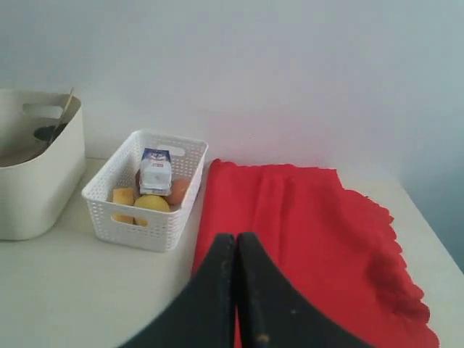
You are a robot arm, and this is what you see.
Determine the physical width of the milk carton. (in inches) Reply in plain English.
Somewhere near 2.1 inches.
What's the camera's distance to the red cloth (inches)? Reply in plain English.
The red cloth sits about 24.6 inches away.
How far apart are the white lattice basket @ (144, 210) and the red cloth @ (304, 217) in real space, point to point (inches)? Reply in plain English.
The distance is about 11.0 inches.
